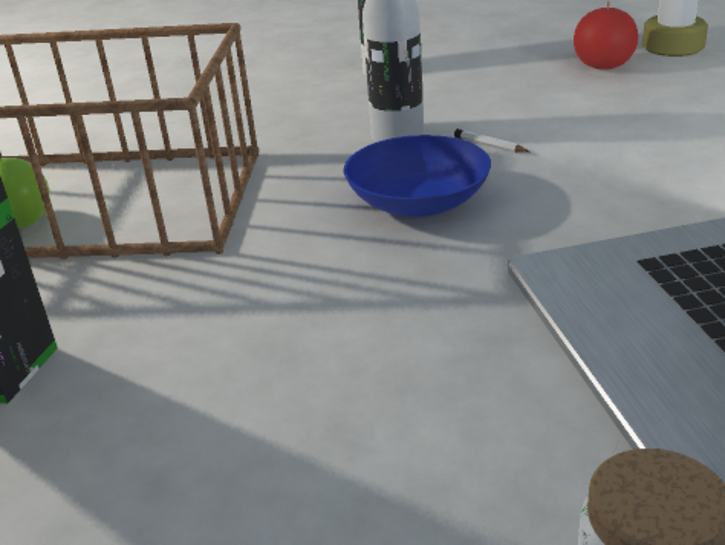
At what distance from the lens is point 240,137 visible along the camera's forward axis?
891mm

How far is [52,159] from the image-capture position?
0.973 meters

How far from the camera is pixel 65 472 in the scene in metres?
0.562

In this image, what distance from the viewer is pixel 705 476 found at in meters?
0.384

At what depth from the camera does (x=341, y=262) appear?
75.6 cm

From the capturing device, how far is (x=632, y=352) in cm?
60.1

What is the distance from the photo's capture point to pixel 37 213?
838 mm

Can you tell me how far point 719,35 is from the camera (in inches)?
46.83

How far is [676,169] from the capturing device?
2.819 ft
